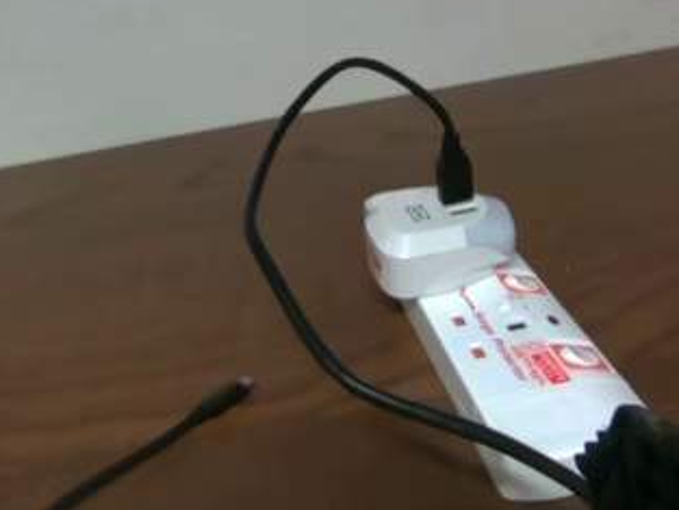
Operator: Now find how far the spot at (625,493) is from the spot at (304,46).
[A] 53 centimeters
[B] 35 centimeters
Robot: A
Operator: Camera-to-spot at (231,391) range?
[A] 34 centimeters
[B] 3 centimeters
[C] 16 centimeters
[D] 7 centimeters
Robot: A
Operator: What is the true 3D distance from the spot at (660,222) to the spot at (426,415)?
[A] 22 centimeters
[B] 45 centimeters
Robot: A
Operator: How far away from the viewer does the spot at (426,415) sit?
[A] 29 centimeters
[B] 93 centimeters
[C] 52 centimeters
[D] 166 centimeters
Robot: A
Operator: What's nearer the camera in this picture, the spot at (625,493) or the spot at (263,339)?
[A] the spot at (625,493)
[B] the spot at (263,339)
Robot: A
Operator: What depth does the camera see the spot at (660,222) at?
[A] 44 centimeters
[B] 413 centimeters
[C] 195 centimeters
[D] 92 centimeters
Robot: A
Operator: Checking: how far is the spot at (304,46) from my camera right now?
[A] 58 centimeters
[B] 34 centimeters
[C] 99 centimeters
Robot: A
